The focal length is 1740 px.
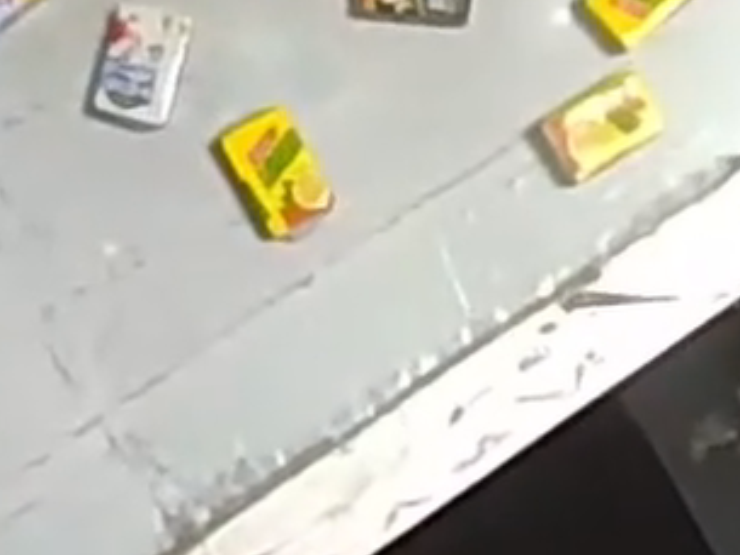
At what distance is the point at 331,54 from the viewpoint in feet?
1.332

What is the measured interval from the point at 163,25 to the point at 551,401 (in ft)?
0.406

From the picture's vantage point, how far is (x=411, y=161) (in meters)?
0.404

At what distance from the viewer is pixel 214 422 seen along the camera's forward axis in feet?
1.322

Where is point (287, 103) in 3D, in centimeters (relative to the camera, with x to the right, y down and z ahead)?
(-1.9, -4.1, 40.5)

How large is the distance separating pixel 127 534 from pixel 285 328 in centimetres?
5.7

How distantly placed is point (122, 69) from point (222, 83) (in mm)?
23

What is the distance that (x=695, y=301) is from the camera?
0.404 meters

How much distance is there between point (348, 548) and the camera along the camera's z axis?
39.8 centimetres

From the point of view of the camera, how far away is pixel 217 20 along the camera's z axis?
0.406 m

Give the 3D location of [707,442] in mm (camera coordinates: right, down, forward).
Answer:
(209, 103, 1077)

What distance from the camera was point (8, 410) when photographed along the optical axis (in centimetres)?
40.3

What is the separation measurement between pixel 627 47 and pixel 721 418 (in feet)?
2.340

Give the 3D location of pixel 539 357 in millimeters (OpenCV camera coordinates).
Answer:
(39, 18, 402)

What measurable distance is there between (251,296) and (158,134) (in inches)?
1.69

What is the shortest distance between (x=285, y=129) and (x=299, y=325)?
0.045m

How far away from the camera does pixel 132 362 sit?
40.4 cm

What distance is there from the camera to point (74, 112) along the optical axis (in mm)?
406
